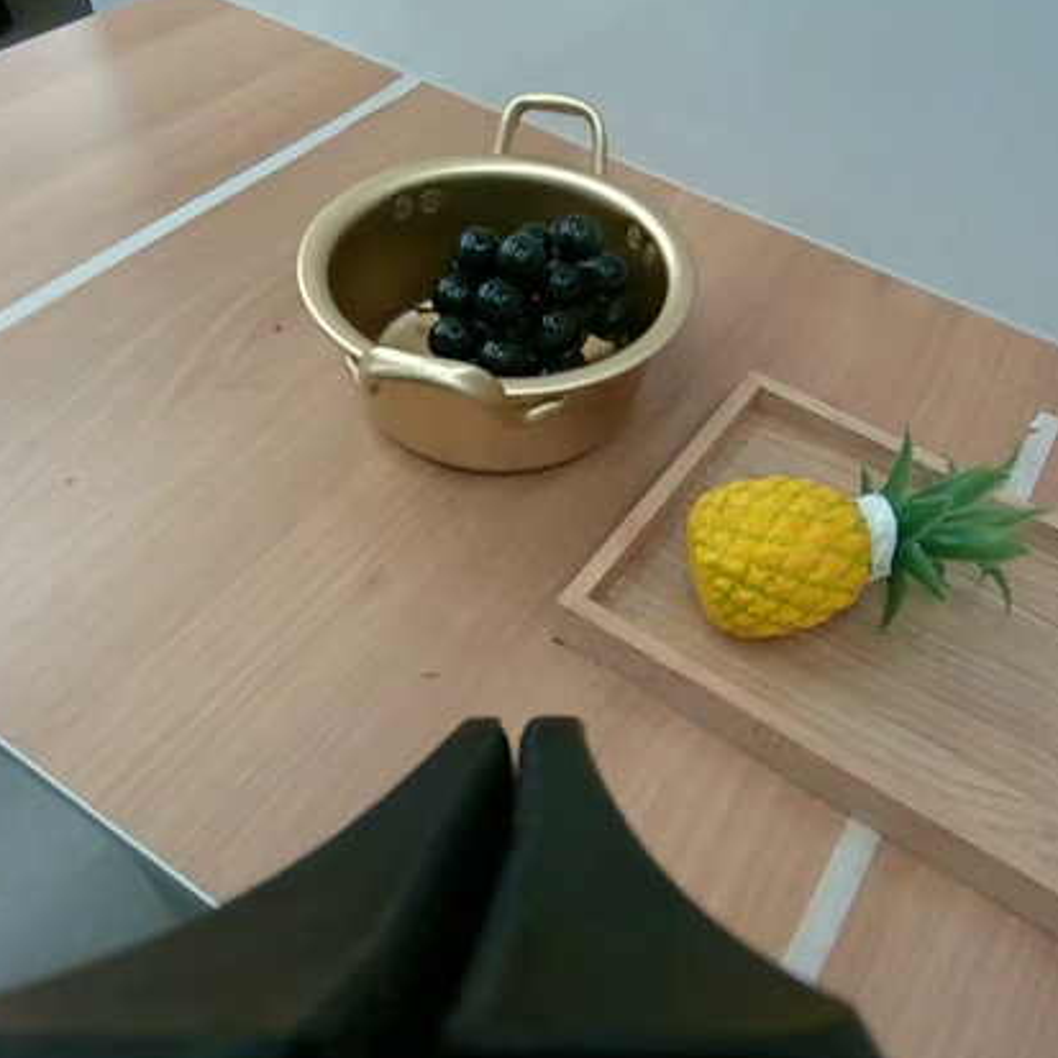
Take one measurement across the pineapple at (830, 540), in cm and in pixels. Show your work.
Physical span ~ 12.9 cm
Edges: (689, 564), (1033, 507)
Span in the image = sqrt((1033 - 689)**2 + (564 - 507)**2) = 349 px
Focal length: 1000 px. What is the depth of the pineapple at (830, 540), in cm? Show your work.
Distance from the camera = focal length * physical span / span in the image = 1000 * 12.9 / 349 = 37.0 cm
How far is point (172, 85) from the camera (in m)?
0.63
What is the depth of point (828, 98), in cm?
52.0
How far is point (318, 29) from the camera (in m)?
0.68
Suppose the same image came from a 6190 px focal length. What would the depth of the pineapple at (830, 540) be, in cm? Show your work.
Distance from the camera = focal length * physical span / span in the image = 6190 * 12.9 / 349 = 228.8 cm
